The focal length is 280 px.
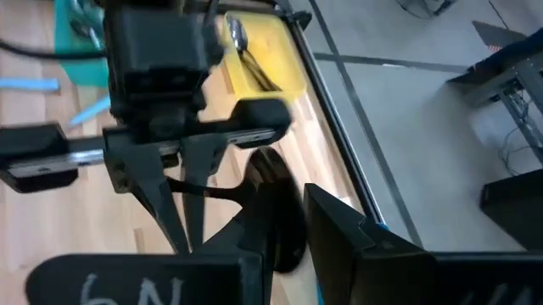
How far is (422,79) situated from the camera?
8.048 feet

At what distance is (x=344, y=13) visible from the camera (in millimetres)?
2396

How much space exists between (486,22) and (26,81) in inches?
194.04

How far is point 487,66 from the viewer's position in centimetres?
253.6

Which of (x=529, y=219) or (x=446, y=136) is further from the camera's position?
(x=446, y=136)

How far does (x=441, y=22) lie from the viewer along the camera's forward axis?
10.199 ft

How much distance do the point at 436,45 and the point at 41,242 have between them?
134.52 inches

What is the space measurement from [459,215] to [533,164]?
1.18 m

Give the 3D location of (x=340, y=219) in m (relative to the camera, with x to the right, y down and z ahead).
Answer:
(0.019, 0.019, 0.076)

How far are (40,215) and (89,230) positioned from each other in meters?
0.06

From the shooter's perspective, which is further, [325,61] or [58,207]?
[325,61]

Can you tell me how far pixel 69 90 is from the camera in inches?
16.34

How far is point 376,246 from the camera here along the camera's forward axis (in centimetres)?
6.2

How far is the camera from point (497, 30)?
3731 millimetres

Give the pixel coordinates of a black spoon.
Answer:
(273, 182)

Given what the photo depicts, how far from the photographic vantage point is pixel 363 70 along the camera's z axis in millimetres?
2157

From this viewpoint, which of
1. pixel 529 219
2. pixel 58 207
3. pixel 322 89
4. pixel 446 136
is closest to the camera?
pixel 58 207

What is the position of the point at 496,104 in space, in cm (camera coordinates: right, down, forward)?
(234.2, -47.0, 281.8)
